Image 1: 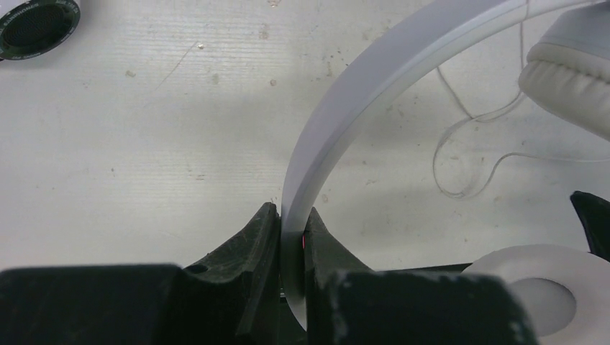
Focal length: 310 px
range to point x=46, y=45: 248 millimetres
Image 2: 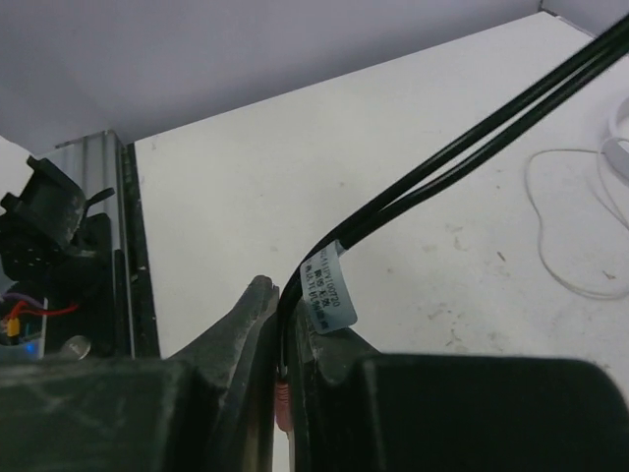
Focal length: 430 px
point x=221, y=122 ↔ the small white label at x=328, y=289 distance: 584 millimetres
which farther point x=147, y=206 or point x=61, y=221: point x=147, y=206
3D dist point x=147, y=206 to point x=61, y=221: 172 millimetres
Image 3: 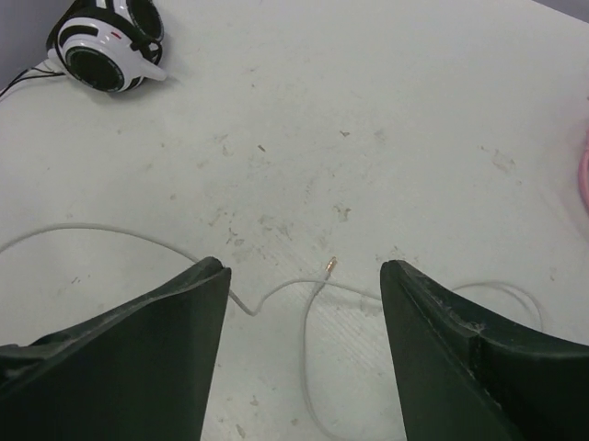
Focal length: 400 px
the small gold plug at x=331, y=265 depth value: 366 millimetres
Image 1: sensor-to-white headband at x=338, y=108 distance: 90 millimetres
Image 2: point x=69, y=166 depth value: 605 millimetres
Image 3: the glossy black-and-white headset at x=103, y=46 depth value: 456 millimetres
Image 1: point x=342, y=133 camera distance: 86 millimetres
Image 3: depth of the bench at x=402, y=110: 426 millimetres
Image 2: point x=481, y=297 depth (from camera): 407 millimetres
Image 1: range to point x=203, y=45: 301 millimetres
